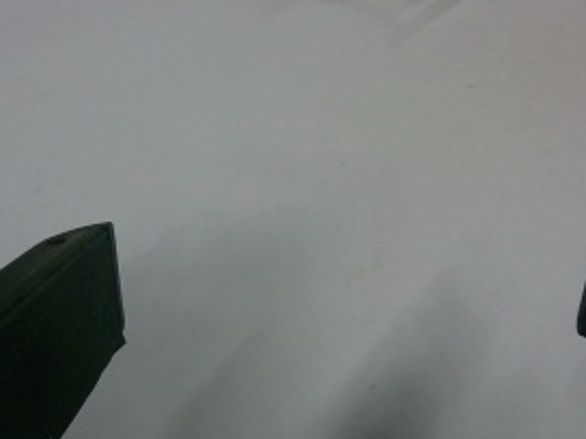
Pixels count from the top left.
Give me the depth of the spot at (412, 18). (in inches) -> 9.3 inches
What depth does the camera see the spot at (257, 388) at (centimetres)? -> 12.3 centimetres
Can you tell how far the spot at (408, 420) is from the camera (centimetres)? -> 12.2 centimetres
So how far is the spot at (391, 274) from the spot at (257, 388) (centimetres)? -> 5.5 centimetres
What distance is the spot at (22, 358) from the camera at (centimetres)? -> 6.3 centimetres
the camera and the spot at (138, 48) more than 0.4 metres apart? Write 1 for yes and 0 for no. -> 0
